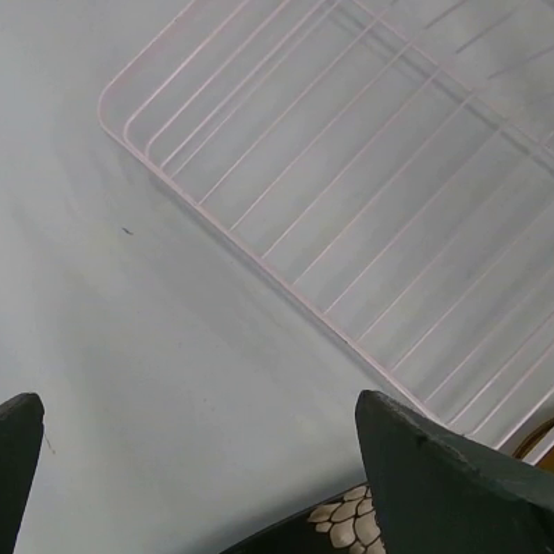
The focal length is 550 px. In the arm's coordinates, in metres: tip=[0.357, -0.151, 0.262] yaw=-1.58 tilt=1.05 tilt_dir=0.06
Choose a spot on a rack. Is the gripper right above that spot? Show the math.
Rack: at (423, 166)
Where the gripper would land: (244, 418)
Offset right in the image ~ 0.136 m
Offset up in the image ~ 0.182 m
Image right, in the arm's axes = (cos(yaw), sin(yaw)) = (cos(-1.58), sin(-1.58)) = (-0.009, -1.000)
Image up, in the arm's axes = (-sin(yaw), cos(yaw)) = (1.000, -0.009)
Move = offset right * image right + offset up * image up = 0.136 * (-0.009, -1.000) + 0.182 * (1.000, -0.009) = (0.181, -0.138) m
Target = tip + move = (0.357, -0.151) + (0.181, -0.138) = (0.538, -0.289) m
Distance to move = sqrt(0.181**2 + (-0.138)**2) = 0.228 m
Lined up (within 0.02 m)? 0.228 >= 0.02, so no
